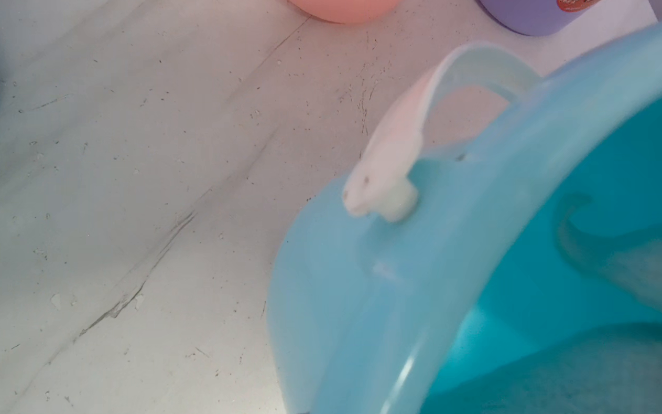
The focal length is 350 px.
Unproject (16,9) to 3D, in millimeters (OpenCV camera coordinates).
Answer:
(-260, -152, 311)

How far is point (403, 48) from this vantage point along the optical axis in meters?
0.393

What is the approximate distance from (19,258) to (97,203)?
6.3 cm

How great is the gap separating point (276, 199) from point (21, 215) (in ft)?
0.631

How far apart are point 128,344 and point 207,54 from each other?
24.4 cm

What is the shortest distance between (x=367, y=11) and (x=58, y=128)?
28.9cm

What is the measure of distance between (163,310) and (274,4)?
290 millimetres

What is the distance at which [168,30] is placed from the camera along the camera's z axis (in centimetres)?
33.7

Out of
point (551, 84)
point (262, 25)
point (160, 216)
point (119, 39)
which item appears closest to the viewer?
point (551, 84)

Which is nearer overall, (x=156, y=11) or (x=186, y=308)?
(x=186, y=308)

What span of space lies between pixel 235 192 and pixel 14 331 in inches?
7.23

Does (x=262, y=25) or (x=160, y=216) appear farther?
(x=262, y=25)

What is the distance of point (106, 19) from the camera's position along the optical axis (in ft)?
1.070

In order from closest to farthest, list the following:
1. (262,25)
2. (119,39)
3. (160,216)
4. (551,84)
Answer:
(551,84), (160,216), (119,39), (262,25)

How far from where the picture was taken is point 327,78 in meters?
0.362

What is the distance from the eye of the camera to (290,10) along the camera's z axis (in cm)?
37.1

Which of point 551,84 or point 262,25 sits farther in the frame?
point 262,25

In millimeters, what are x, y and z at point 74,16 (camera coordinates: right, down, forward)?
(-219, -152, 321)

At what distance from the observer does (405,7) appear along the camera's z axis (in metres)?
0.407

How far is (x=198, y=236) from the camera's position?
29.8cm

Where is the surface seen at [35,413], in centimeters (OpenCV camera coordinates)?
(-20.9, 13.7, 24.3)

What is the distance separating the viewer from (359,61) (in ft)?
1.234

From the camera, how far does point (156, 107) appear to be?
1.041 ft
